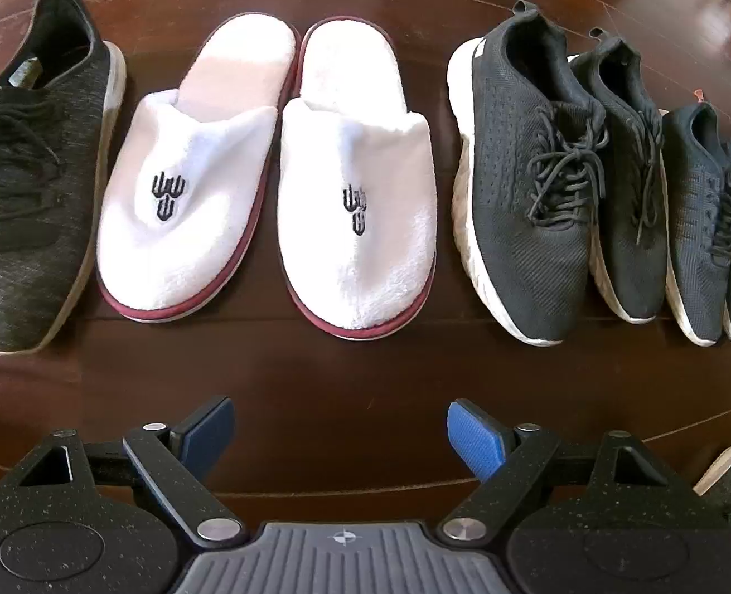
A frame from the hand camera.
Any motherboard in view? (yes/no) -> no
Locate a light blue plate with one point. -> I can't see the light blue plate here.
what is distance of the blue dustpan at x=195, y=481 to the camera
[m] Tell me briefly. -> This photo doesn't show any blue dustpan.
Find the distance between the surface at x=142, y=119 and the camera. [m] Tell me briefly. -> Around 0.244 m.
